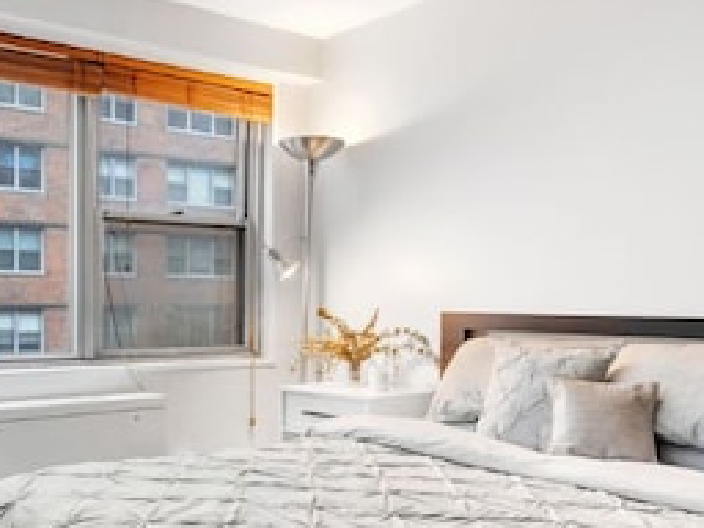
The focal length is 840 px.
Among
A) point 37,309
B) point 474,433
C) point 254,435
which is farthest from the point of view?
point 254,435

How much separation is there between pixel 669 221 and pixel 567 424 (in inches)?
38.1

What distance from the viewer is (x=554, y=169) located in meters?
3.73

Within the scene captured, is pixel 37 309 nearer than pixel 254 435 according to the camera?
Yes

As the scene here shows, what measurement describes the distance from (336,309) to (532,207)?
47.0 inches

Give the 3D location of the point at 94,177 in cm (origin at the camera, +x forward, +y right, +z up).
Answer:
(388, -123, 42)

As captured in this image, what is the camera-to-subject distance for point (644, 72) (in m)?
3.49

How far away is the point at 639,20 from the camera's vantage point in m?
3.51

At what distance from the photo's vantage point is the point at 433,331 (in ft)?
13.5

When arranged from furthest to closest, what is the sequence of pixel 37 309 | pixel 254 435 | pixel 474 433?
pixel 254 435 > pixel 37 309 > pixel 474 433

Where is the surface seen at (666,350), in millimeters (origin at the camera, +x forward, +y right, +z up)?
(3136, 1009, -292)

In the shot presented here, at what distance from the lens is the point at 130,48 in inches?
151

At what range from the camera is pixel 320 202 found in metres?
4.65

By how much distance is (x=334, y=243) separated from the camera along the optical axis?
4.57 meters

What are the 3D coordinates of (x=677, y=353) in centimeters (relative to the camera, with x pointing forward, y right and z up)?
(310, 103, -30)

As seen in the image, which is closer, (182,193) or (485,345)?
(485,345)

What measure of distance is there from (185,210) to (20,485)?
2276 millimetres

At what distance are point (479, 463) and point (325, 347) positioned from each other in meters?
1.51

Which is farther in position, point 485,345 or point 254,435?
point 254,435

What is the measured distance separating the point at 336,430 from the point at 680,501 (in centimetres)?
120

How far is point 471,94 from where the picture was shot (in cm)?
400

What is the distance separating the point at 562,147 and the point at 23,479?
8.24ft

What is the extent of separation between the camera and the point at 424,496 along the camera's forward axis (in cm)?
240
